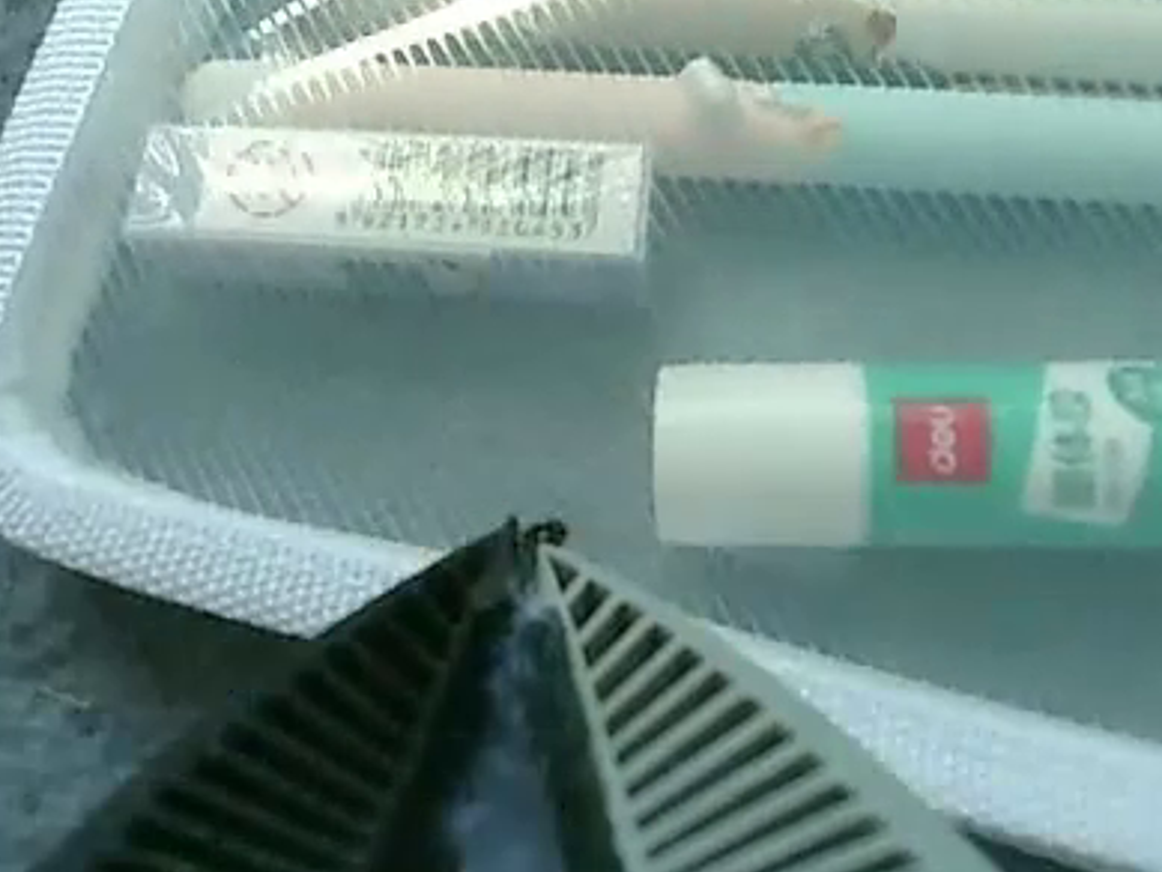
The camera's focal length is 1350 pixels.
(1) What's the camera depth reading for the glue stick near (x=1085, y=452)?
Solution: Depth: 13.9cm.
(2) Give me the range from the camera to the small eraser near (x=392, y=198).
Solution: About 15.8cm.
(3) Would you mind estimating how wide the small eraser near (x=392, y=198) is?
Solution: Maybe 1.9cm.
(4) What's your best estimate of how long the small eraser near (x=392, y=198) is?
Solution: Somewhere around 6.3cm.
